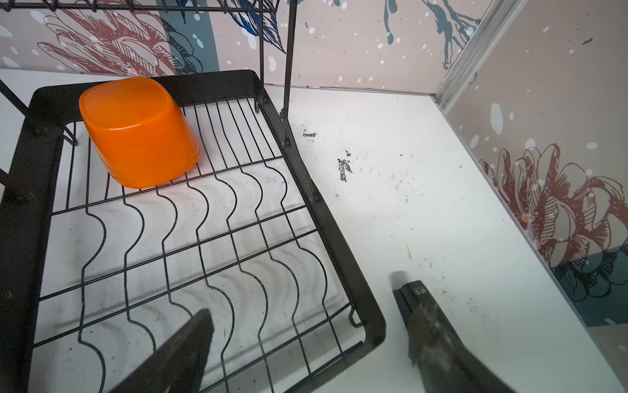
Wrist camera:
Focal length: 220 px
what's the real distance the spot at <68, 286> to the spot at <440, 95>
A) 35.2 cm B) 76.8 cm C) 167.9 cm

B

what's the real distance the spot at <478, 222> to the spot at <234, 43>
A) 55.2 cm B) 28.9 cm

A

what's the real distance the spot at <511, 376> to the spot at <230, 65>
A) 268.5 cm B) 167.2 cm C) 104.2 cm D) 64.9 cm

D

